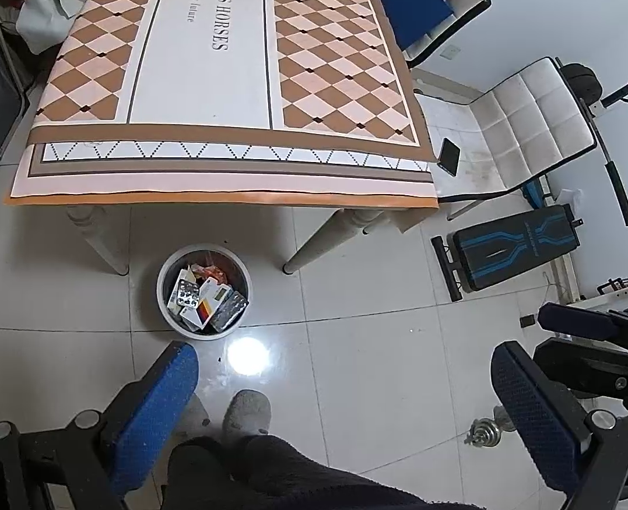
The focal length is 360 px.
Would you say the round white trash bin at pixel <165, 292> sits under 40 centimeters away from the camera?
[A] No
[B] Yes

A

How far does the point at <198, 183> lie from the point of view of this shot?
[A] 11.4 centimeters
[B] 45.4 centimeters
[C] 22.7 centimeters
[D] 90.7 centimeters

B

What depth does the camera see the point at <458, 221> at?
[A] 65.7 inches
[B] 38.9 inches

A

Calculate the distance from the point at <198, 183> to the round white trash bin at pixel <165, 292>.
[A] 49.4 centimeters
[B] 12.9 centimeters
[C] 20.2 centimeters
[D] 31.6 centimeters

A

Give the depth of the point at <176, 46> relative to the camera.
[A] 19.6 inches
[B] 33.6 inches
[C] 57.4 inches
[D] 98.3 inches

A

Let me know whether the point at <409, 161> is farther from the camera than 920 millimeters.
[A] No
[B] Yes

A

